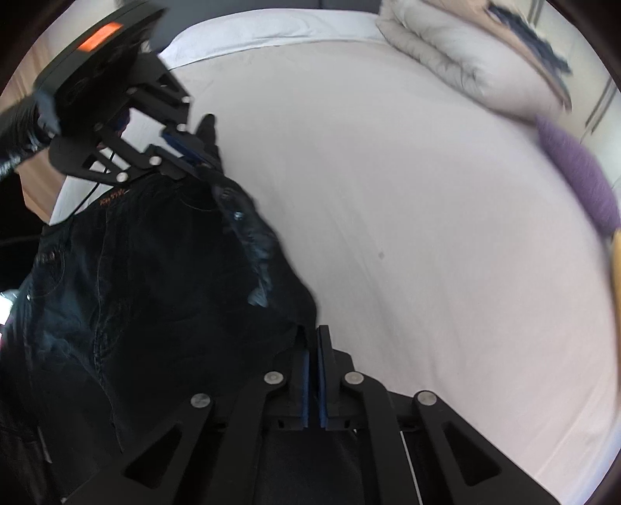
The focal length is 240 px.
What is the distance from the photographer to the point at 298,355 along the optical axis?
9.9cm

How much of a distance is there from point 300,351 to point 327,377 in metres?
0.021

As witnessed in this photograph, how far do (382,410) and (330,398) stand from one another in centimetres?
1.9

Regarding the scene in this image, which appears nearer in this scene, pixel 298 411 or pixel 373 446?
pixel 373 446

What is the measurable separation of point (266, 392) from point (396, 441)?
0.147ft

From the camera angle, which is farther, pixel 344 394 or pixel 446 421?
pixel 344 394

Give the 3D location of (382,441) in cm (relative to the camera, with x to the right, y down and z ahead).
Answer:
(1.9, 4.6, 5.0)

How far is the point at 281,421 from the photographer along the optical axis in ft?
0.222

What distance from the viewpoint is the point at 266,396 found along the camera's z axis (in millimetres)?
71

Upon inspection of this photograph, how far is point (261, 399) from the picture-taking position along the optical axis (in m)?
0.069

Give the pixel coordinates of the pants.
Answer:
[136, 279]

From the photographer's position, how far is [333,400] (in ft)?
0.239

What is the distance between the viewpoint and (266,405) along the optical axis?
0.070 meters

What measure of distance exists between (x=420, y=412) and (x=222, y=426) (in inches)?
2.56

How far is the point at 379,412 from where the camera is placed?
0.203ft

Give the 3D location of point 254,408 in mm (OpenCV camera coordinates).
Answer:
(-18, 43, 64)

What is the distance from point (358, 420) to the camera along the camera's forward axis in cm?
6.7

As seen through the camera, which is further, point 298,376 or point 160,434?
point 298,376

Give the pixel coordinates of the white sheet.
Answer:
[408, 233]
